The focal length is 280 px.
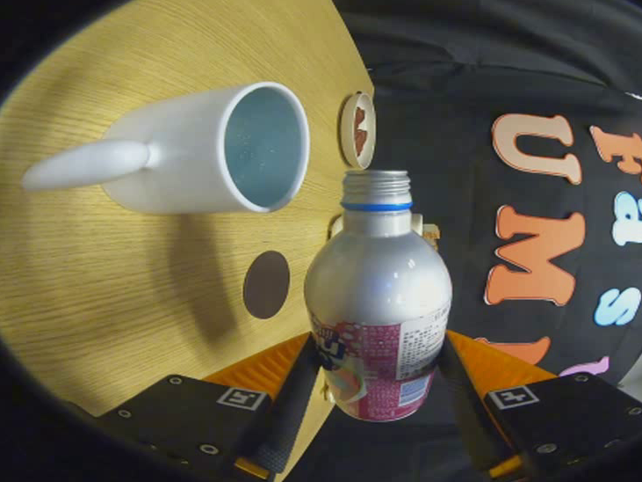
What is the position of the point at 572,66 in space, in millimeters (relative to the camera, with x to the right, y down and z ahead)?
(778, -661, 441)

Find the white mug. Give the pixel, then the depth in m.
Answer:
(206, 148), 0.100 m

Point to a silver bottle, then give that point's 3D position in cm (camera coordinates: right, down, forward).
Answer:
[376,284], at (2.0, 1.9, 10.3)

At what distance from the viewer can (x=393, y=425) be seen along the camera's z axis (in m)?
0.684

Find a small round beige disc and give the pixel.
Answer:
(358, 130)

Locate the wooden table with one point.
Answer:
[92, 284]

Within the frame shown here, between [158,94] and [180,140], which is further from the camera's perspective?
[158,94]

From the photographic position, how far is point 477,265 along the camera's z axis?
2.267 ft

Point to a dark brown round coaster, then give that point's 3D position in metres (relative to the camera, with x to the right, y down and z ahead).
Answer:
(266, 284), at (-0.069, 0.061, 0.343)

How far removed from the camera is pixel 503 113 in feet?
2.208

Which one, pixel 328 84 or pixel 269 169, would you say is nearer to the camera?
pixel 269 169

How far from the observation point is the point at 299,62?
1.070 feet

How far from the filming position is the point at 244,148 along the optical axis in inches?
6.36

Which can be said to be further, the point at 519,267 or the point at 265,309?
the point at 519,267

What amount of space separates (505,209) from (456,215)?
150mm

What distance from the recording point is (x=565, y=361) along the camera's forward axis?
0.528 meters

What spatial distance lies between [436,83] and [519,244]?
667mm

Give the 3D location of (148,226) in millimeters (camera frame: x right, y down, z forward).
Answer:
(-123, -10, 171)

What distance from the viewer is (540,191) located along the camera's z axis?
2.058 ft

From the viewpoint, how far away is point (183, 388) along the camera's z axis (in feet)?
0.256

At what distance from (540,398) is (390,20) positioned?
1.037 meters

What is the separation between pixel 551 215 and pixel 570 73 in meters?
0.601
